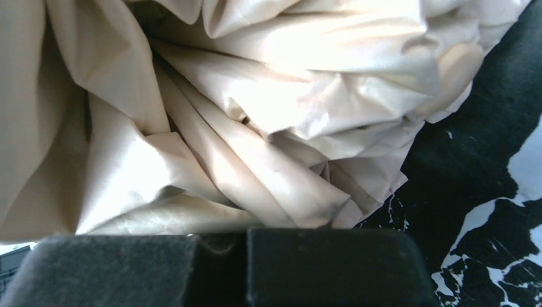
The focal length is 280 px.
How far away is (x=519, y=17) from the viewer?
6.7 cm

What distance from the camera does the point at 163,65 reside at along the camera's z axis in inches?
3.48

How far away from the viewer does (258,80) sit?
0.235 ft

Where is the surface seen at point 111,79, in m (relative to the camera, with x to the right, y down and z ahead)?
(-0.038, -0.018, 0.066)

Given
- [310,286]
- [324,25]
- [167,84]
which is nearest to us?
[310,286]

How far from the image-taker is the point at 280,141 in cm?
7.5

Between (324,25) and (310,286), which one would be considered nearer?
(310,286)

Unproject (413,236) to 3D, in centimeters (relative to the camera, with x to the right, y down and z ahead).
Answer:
(5.0, 2.8, 9.7)

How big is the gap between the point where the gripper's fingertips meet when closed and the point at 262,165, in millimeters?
79

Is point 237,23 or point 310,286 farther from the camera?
point 237,23

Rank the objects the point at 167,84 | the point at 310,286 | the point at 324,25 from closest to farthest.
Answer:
the point at 310,286 → the point at 324,25 → the point at 167,84

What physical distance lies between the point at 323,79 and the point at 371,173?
39 mm

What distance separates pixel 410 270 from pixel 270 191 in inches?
1.74

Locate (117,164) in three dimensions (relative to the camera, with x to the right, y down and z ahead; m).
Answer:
(-0.040, 0.002, 0.071)

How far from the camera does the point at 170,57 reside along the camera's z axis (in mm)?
83

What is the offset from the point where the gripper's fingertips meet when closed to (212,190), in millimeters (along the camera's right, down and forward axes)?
(-7, -9, -77)

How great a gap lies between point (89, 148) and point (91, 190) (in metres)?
0.011

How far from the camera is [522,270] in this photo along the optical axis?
0.076m

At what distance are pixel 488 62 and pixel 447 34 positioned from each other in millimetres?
18

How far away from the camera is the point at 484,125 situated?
0.250 ft

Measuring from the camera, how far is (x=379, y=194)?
92 millimetres

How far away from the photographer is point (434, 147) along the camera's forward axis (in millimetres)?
87

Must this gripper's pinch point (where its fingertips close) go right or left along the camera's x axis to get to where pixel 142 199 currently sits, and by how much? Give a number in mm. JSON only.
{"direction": "left", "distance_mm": 24}

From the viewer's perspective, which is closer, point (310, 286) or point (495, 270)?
point (310, 286)

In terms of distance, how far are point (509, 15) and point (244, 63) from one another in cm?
6.5

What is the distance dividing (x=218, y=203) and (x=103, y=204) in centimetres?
3.0

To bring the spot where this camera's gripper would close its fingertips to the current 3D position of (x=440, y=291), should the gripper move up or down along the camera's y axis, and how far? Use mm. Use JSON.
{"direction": "down", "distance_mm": 29}
